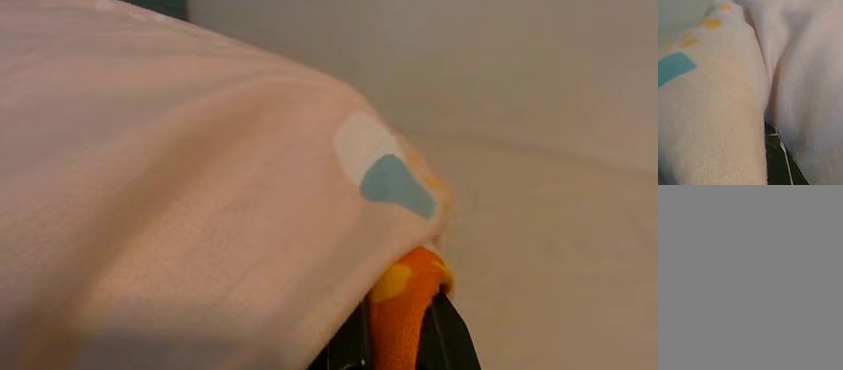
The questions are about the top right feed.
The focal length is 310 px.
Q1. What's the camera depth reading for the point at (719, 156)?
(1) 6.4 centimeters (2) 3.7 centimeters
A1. 1

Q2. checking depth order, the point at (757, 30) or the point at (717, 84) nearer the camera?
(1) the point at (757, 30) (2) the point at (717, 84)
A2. 2

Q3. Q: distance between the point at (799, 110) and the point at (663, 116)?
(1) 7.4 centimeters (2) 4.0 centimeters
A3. 2

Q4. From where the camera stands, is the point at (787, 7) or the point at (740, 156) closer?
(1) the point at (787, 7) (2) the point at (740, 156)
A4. 2

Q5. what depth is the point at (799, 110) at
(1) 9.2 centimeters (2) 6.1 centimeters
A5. 1

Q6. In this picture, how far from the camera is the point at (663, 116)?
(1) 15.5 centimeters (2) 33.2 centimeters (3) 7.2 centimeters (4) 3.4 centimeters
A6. 3

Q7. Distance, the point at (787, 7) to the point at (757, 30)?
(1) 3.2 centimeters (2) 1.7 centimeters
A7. 2

